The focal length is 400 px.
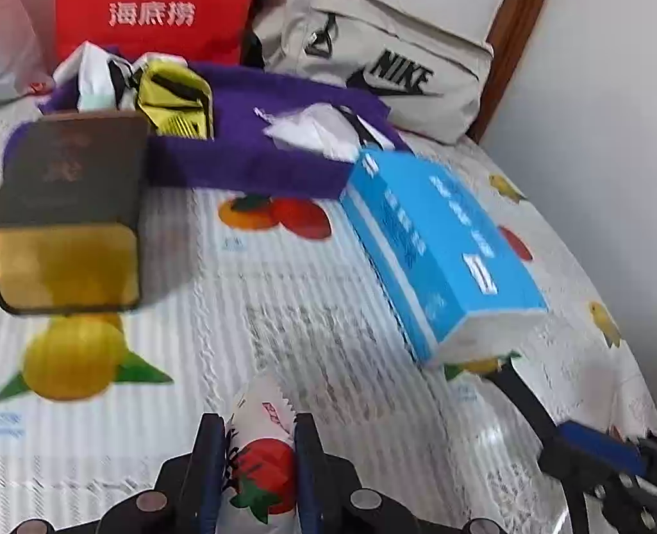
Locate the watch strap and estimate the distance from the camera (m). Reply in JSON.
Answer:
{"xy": [516, 393], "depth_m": 0.176}

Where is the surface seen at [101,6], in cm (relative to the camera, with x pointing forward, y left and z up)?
(31.5, 22.8, 30.6)

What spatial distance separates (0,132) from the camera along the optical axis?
26.3cm

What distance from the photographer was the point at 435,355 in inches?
8.64

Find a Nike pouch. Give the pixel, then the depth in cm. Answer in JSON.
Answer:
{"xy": [378, 54], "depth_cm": 44.4}

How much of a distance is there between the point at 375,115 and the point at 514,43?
0.461 m

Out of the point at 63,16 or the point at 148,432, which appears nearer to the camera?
the point at 148,432

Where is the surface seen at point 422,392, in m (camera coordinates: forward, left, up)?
(0.214, -0.056, -0.069)

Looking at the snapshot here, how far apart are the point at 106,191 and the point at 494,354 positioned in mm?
251

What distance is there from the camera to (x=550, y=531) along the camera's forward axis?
0.173m

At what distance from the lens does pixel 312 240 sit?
0.278m

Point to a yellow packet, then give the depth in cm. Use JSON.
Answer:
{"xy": [176, 99], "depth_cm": 30.7}

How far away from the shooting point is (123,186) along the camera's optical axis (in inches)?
6.37

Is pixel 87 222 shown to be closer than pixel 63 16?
Yes

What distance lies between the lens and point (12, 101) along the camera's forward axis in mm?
307

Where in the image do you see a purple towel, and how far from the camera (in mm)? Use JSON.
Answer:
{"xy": [250, 156], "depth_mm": 273}

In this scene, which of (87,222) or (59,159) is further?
(59,159)

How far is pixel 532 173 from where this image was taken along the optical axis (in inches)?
26.19

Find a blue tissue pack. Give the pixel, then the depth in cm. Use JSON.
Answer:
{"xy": [442, 246], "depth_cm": 22.4}

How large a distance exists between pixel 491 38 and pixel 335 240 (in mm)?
658

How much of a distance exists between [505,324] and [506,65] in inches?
26.35

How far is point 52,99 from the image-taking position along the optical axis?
0.255 meters
